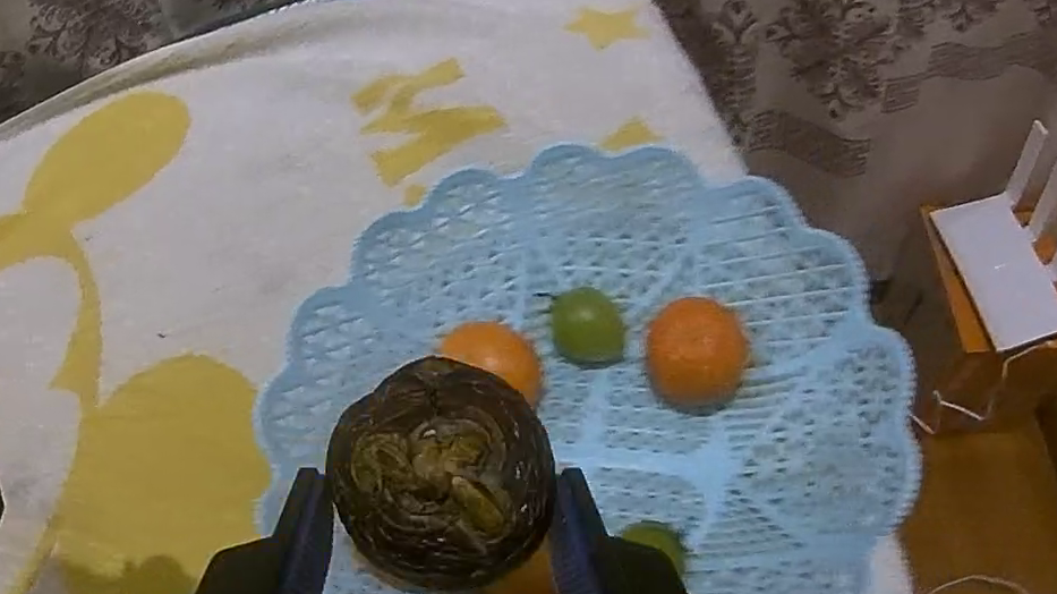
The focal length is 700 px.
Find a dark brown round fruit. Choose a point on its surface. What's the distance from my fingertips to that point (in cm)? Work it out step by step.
Where the fingertips would meet: pixel (441, 506), depth ≈ 12.9 cm
Dark brown round fruit: pixel (439, 460), depth ≈ 10.6 cm
Ahead = object depth - fingertip depth = 10.6 - 12.9 = -2.3 cm
Right of the fingertips ≈ -0.1 cm
Down from the fingertips ≈ -1.4 cm
Straight-line distance = √(ahead² + right² + down²) = √((-2.3)² + (-0.1)² + (-1.4)²) = 2.7 cm
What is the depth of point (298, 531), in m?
0.099
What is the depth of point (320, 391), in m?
0.247
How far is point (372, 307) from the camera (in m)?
0.266
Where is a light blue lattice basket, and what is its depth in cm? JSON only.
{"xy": [784, 485], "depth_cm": 21.1}
